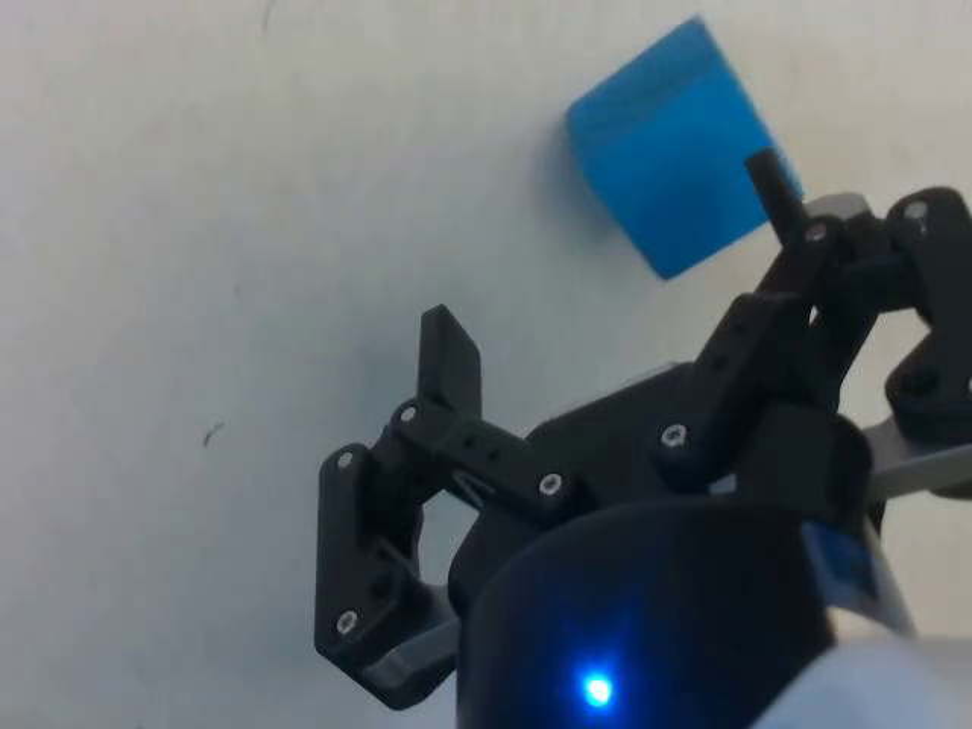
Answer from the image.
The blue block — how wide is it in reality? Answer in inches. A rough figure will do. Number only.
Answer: 2
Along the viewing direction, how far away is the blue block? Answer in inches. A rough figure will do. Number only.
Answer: 10
